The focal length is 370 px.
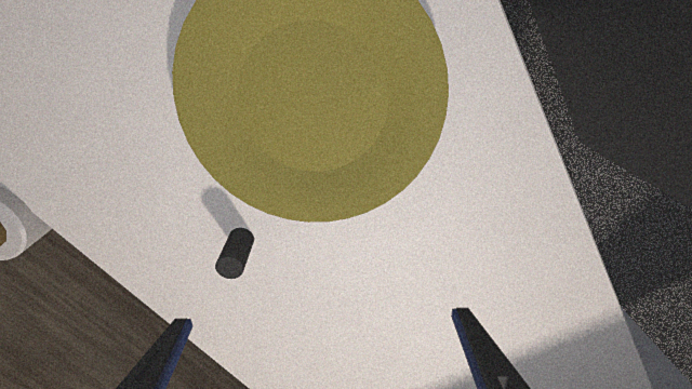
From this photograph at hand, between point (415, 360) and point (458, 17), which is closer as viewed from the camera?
point (458, 17)

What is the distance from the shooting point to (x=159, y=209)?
39.8 cm

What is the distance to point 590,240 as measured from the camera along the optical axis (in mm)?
427

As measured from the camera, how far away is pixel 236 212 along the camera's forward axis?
40.2 centimetres

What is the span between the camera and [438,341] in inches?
19.80

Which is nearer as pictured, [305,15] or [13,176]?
[305,15]

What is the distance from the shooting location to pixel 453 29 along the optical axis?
1.048 feet

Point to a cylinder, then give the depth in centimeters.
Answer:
[235, 253], 37.1 centimeters

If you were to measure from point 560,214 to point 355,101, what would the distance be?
26.4 centimetres

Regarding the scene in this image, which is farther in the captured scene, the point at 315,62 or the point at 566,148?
the point at 566,148

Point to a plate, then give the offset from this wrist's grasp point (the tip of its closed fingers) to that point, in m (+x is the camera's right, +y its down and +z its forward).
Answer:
(310, 101), offset (-0.024, -0.133, 0.204)

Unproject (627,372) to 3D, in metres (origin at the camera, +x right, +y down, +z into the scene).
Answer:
(0.413, 0.261, 0.539)

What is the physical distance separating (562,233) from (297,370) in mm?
393

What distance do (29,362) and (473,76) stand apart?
64.7 cm

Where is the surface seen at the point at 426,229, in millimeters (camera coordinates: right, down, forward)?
(91, 40, 416)

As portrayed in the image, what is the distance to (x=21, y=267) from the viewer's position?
1.751 ft

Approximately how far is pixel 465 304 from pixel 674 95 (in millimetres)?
612

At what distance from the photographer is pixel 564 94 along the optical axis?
113.6 centimetres

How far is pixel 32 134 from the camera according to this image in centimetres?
35.7
